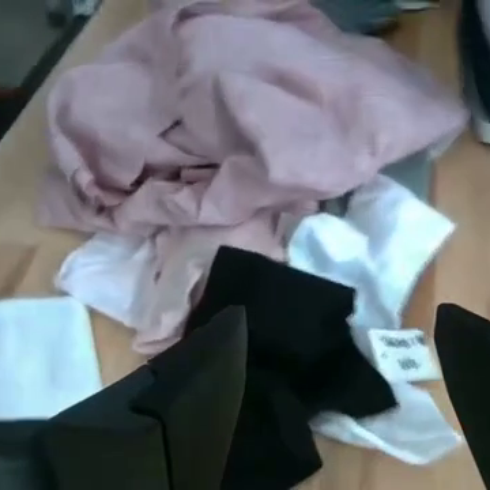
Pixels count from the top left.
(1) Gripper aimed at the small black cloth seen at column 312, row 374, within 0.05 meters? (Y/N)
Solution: N
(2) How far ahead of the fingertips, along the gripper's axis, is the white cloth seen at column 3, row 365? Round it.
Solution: Around 14 centimeters to go.
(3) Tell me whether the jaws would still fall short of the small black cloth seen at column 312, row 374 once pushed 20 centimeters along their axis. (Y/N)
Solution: N
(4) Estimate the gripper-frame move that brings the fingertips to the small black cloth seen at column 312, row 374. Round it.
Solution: It's 1 centimeter left, 11 centimeters down and 13 centimeters forward.
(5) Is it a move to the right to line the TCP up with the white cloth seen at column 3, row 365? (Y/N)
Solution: N
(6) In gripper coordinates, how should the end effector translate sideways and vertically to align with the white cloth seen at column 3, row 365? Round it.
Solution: To line the gripper up with the white cloth seen at column 3, row 365 in its own frame, it should move 21 centimeters left and 12 centimeters down.
